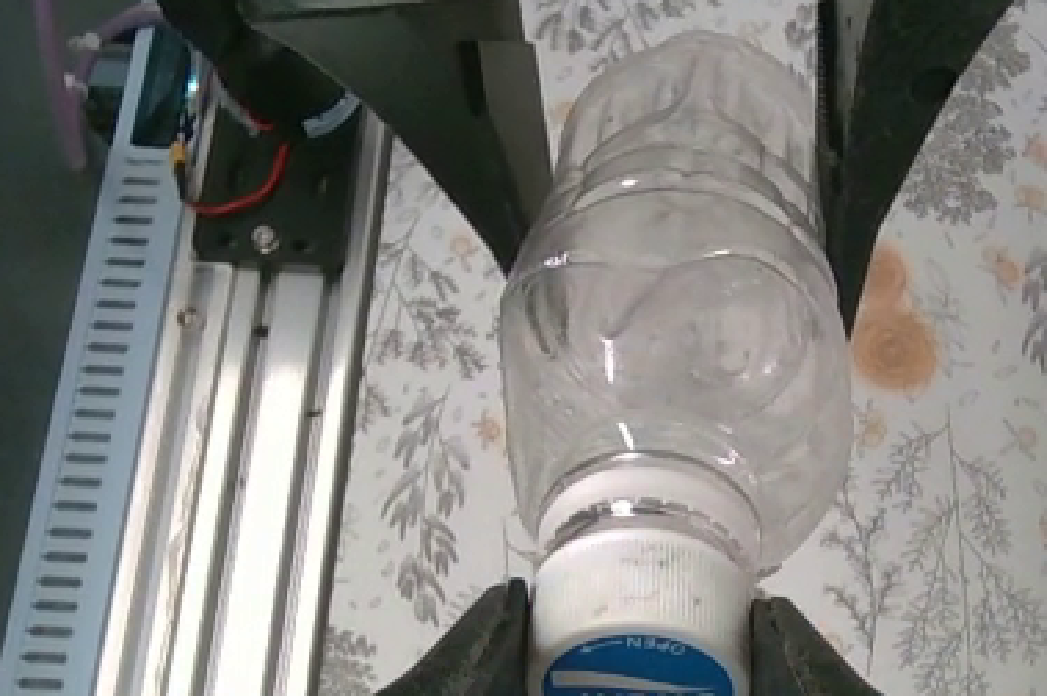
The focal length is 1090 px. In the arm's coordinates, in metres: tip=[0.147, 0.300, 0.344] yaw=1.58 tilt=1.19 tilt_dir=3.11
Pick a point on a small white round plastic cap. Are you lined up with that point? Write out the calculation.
Small white round plastic cap: at (639, 606)
Spot straight below the gripper: (641, 618)
Error right in the image ≈ -0.002 m
Error up in the image ≈ -0.002 m
Image right, in the arm's axes = (cos(yaw), sin(yaw)) = (cos(1.58), sin(1.58)) = (-0.009, 1.000)
Image up, in the arm's axes = (-sin(yaw), cos(yaw)) = (-1.000, -0.009)
Move = error right × image right + error up × image up = -0.002 × (-0.009, 1.000) + (-0.002) × (-1.000, -0.009) = (0.002, -0.002) m
New position = tip + move = (0.147, 0.300) + (0.002, -0.002) = (0.149, 0.298) m
Length of the move = √(0.002² + (-0.002)²) = 0.003 m
Lined up (within 0.02 m)? 0.003 < 0.02, so yes
